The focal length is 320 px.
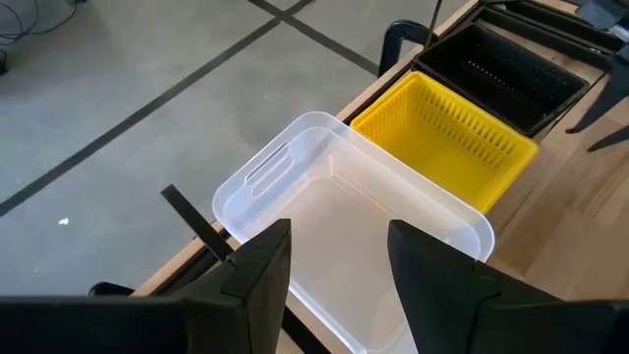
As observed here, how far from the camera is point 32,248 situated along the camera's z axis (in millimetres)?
1414

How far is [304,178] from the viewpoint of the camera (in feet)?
1.26

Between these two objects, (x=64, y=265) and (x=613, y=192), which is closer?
(x=613, y=192)

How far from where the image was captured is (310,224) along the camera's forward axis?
0.37m

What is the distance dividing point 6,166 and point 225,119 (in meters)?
1.17

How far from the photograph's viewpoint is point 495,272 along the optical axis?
69mm

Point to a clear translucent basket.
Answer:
(353, 212)

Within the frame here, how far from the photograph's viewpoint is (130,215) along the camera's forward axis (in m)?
1.45

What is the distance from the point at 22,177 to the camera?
1605 millimetres

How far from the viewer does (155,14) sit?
218.5 centimetres

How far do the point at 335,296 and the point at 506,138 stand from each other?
0.828 ft

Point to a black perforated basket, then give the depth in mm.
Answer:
(511, 73), 431 mm

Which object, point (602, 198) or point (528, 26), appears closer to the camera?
point (602, 198)

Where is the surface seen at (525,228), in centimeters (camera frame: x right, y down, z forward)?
(25.6, 6.0, 38.8)

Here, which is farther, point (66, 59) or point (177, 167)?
point (66, 59)

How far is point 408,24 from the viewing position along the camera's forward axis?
1.716ft

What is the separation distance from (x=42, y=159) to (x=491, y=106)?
81.67 inches

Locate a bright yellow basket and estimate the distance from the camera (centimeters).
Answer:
(448, 147), 40.5 centimeters

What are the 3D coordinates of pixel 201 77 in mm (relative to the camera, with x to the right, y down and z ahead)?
(-673, -601, 1854)

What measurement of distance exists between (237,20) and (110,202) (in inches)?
54.12
